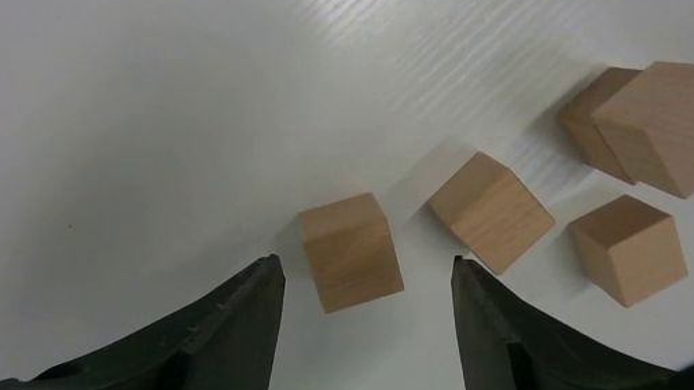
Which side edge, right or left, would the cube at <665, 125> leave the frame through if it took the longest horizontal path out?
left
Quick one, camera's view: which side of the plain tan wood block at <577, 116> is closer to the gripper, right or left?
left
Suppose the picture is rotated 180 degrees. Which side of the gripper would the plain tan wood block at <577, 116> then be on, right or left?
left
